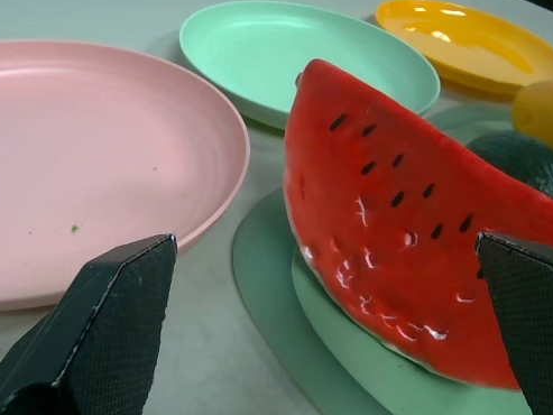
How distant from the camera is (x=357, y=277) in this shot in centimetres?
17.8

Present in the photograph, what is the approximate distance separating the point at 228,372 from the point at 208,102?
0.527 feet

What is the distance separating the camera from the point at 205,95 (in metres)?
0.265

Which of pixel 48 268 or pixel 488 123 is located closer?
pixel 48 268

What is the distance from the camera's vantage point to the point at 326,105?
173mm

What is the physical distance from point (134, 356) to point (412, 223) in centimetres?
11.1

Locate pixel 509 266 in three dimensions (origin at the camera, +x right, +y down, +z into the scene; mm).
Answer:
(47, 12, 87)

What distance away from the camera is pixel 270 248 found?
209mm

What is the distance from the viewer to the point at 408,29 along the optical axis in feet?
1.502

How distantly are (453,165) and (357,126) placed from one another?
38mm

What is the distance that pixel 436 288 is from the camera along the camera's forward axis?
0.157 metres

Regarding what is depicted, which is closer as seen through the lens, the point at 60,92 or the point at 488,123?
the point at 60,92

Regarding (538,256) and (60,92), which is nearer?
(538,256)

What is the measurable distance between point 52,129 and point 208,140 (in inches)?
3.33

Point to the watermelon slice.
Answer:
(421, 243)

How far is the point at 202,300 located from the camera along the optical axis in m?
0.186

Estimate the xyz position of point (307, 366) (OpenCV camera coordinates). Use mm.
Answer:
(12, 61, 170)

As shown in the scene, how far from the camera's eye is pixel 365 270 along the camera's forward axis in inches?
6.86
